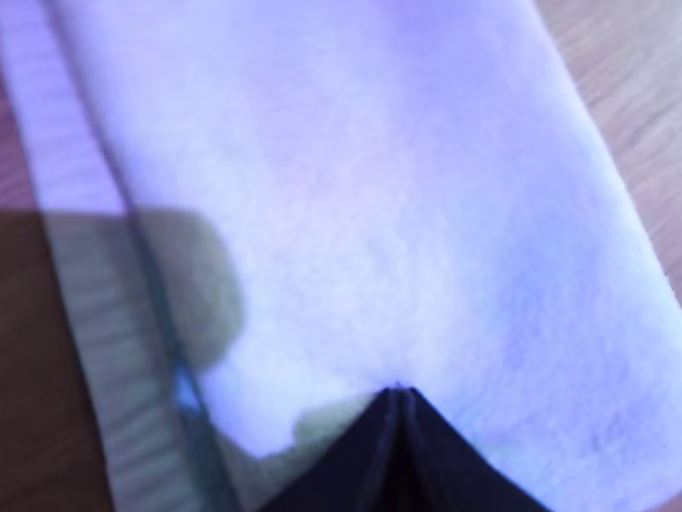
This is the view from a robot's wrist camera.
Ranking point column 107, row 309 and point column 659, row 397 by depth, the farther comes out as point column 659, row 397.
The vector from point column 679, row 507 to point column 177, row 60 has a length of 16 centimetres.
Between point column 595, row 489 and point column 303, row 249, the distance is 9 centimetres.
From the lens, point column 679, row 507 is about 15 centimetres away.
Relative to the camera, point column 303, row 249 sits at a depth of 14 centimetres.
